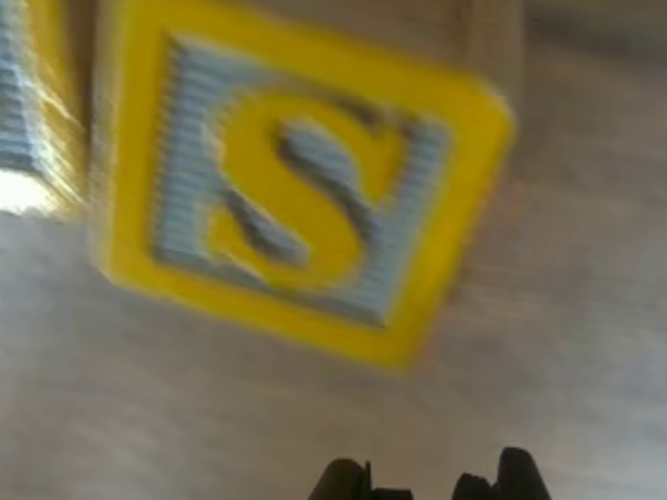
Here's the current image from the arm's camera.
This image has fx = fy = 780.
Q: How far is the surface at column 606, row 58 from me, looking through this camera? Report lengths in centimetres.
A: 8.2 cm
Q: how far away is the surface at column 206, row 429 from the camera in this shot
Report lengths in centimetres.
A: 13.6 cm
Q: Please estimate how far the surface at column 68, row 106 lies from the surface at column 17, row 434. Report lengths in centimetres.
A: 10.2 cm
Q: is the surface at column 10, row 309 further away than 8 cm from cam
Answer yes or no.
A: yes
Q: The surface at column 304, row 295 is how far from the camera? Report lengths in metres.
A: 0.071 m
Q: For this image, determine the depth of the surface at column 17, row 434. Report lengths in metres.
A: 0.147 m
